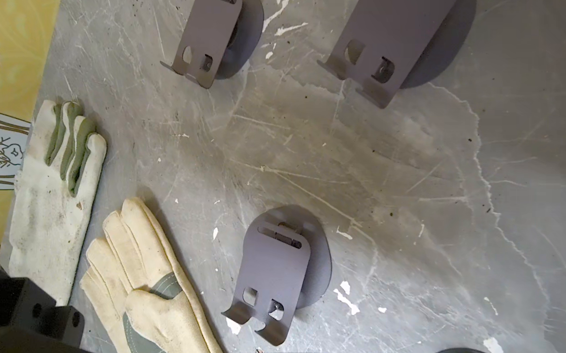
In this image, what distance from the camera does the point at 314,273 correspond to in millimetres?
244

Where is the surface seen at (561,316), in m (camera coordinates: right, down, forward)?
(0.166, 0.078, 0.176)

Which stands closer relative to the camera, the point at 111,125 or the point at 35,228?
the point at 111,125

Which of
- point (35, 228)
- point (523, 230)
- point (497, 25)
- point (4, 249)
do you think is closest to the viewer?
point (523, 230)

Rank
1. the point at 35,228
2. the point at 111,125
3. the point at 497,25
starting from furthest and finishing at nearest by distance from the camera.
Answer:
the point at 35,228 > the point at 111,125 > the point at 497,25

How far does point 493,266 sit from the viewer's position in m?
0.195

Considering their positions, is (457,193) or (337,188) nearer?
(457,193)

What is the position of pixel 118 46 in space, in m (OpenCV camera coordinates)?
(-0.197, -0.143, 0.387)

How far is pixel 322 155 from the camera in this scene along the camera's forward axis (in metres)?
0.255

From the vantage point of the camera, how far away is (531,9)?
0.205 metres

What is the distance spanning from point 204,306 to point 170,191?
11.7 cm

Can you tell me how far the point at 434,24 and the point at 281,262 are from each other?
185mm

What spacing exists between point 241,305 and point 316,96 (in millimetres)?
178

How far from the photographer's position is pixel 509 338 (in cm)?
18.5

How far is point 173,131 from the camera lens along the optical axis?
1.088 ft

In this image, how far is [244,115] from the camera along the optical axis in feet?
0.961

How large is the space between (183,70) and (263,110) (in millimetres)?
90

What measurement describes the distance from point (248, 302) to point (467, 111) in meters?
0.212

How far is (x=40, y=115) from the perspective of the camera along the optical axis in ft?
1.410

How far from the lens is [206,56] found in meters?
0.299

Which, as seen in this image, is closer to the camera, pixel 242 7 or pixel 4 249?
pixel 242 7

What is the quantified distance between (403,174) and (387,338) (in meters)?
0.113

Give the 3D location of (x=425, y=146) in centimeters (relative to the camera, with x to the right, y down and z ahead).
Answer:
(10.0, -1.8, 22.2)
